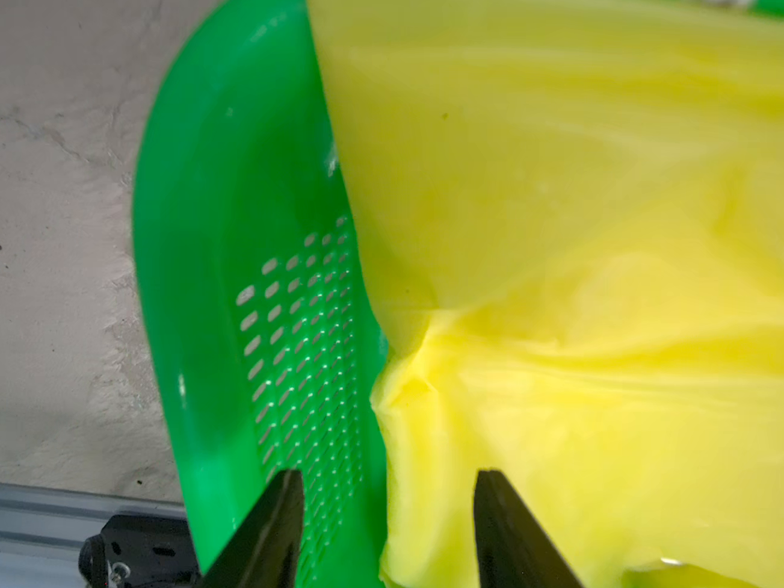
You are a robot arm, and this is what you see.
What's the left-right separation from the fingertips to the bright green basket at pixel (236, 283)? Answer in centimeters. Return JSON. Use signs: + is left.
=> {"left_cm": 4}
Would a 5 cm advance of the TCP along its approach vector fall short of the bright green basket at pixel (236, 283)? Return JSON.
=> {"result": false}
